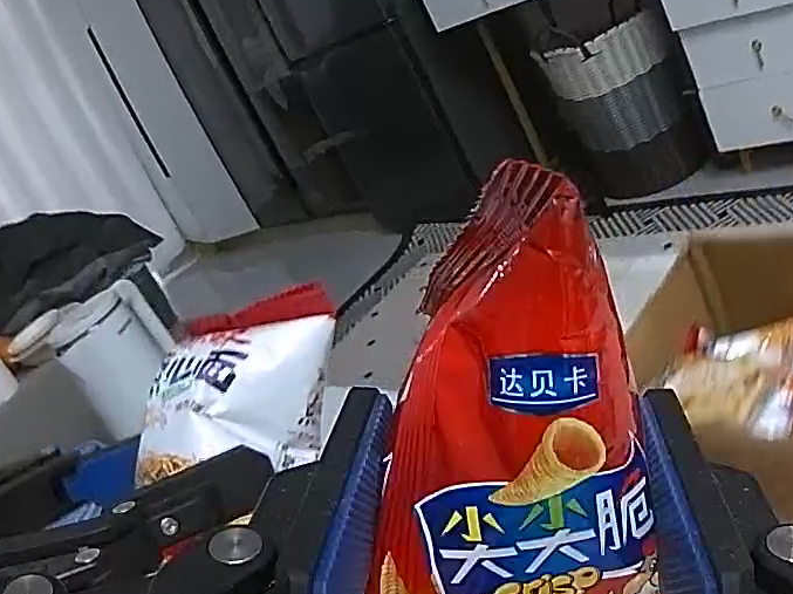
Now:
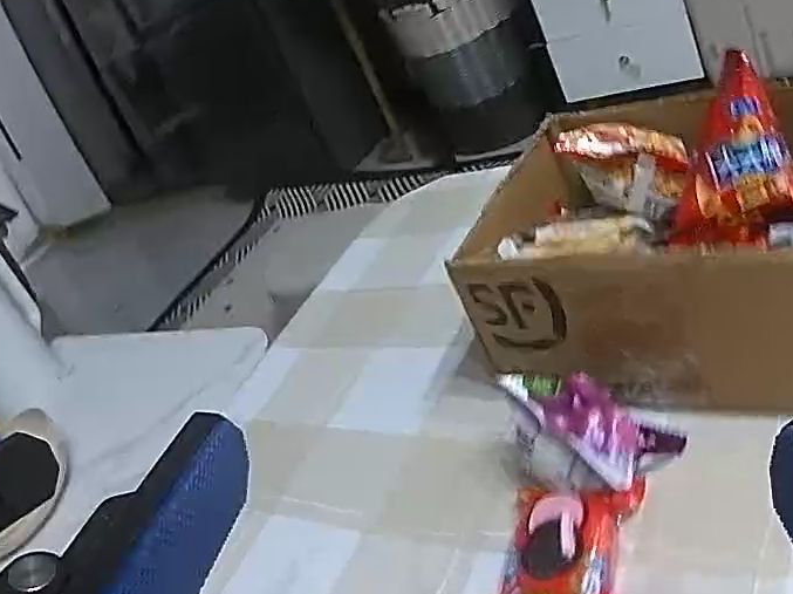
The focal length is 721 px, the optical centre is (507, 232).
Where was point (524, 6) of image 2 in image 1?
[676, 52]
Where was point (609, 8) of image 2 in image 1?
[762, 57]
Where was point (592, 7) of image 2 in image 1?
[744, 56]
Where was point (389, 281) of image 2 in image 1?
hidden
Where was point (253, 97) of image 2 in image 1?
[404, 131]
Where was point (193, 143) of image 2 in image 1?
[343, 172]
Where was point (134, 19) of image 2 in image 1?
[284, 47]
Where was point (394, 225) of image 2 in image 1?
hidden
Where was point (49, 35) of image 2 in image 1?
[199, 59]
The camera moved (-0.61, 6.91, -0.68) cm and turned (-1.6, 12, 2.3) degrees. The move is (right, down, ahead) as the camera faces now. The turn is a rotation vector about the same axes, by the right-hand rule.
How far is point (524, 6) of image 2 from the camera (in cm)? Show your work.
In image 1: (676, 52)
Lens distortion: too large to triangulate
Depth: about 203.8 cm
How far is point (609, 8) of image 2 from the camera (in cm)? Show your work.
In image 1: (762, 57)
Lens distortion: too large to triangulate
Depth: about 178.9 cm
